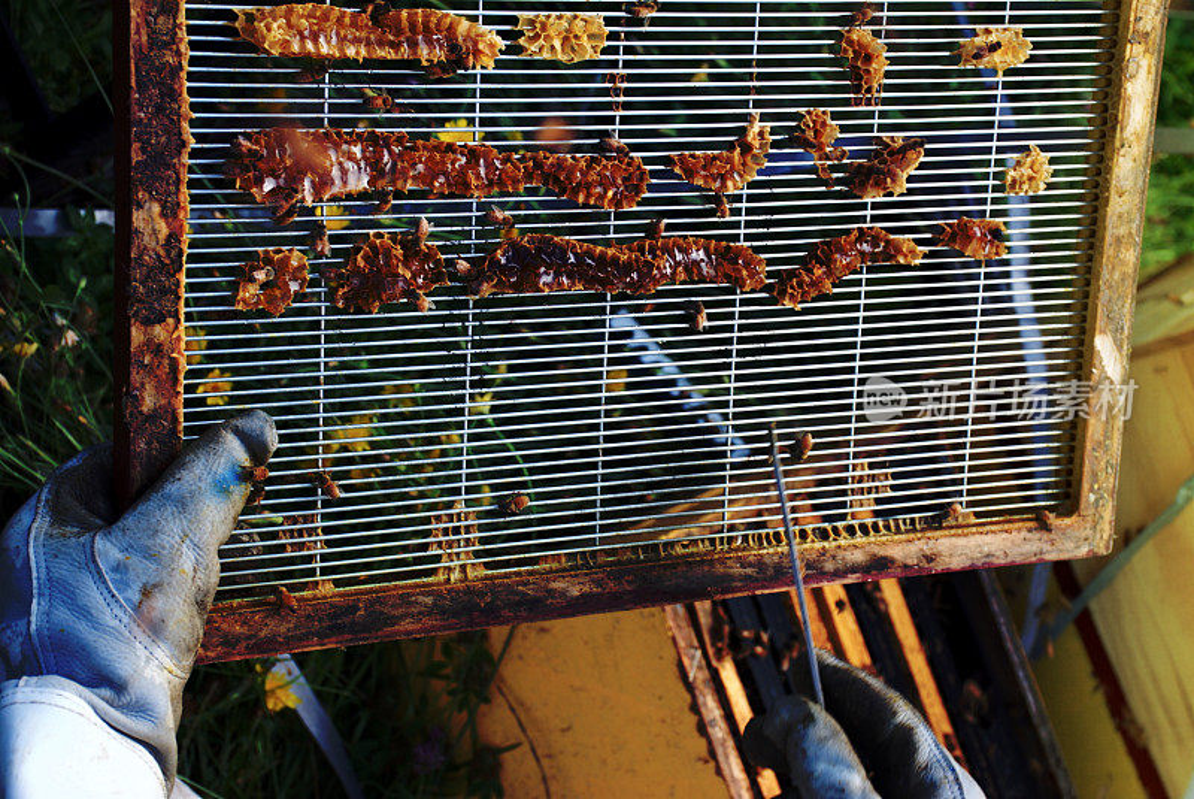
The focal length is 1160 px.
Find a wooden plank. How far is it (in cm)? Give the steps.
Pixel: (611, 584)
Opposite edges: (205, 632), (1088, 542)
Apparent size = √((1088 − 205)² + (632 − 542)²) = 888 px
Physical size ≈ 39.0 cm
Distance = focal length × physical size / apparent size = 1160 × 39.0 / 888 = 50.9 cm
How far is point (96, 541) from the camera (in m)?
0.448
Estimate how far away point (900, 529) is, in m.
0.538
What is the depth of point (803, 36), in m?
0.540
